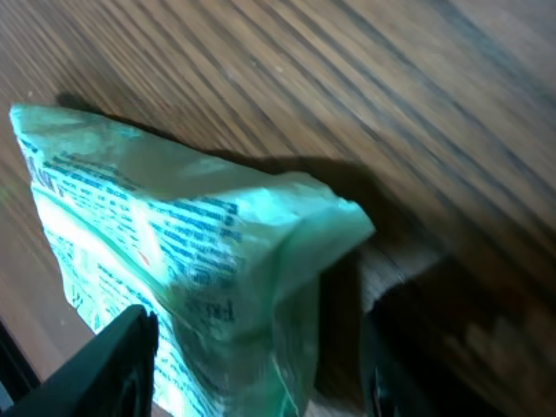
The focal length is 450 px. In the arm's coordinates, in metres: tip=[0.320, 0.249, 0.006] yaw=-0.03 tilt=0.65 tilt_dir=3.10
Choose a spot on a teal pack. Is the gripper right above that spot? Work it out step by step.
Teal pack: pixel (197, 237)
Where the gripper would land: (267, 331)
Error right in the image ≈ -0.011 m
Error up in the image ≈ 0.024 m
Image right, in the arm's axes = (cos(yaw), sin(yaw)) = (cos(-0.03), sin(-0.03)) = (1.000, -0.030)
Image up, in the arm's axes = (-sin(yaw), cos(yaw)) = (0.030, 1.000)
Move = error right * image right + error up * image up = -0.011 * (1.000, -0.030) + 0.024 * (0.030, 1.000) = (-0.010, 0.024) m
New position = tip + move = (0.320, 0.249) + (-0.010, 0.024) = (0.310, 0.273) m
Length of the move = sqrt((-0.010)^2 + 0.024^2) = 0.026 m
Lined up (within 0.02 m)? 0.026 >= 0.02, so no
